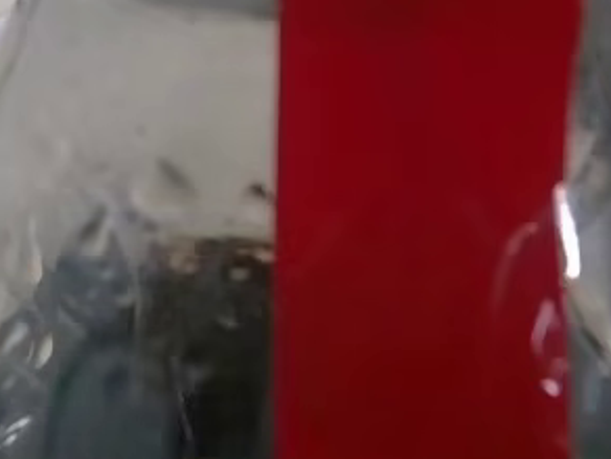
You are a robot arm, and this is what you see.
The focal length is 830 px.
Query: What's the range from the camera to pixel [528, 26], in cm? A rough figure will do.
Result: 7 centimetres
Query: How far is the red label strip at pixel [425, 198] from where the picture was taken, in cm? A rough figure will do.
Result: 7 centimetres
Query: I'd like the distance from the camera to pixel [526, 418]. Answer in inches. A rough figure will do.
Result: 3 inches
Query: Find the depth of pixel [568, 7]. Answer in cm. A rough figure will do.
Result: 7 centimetres
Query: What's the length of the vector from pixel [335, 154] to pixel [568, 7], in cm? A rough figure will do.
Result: 2 centimetres
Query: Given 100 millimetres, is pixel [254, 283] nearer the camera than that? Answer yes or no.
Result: Yes
